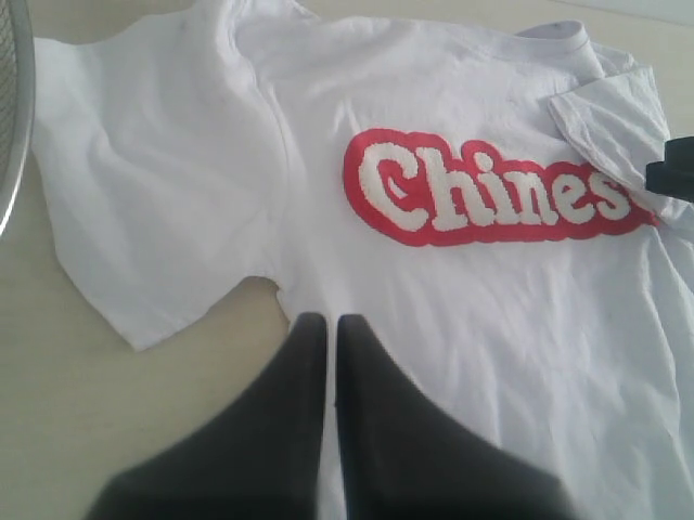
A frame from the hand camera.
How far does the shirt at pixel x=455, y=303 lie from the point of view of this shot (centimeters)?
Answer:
34.3 cm.
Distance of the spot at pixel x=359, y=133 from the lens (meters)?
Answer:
0.357 m.
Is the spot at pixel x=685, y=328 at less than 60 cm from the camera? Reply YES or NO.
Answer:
YES.
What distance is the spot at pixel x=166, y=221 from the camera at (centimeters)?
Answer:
28.1 cm.
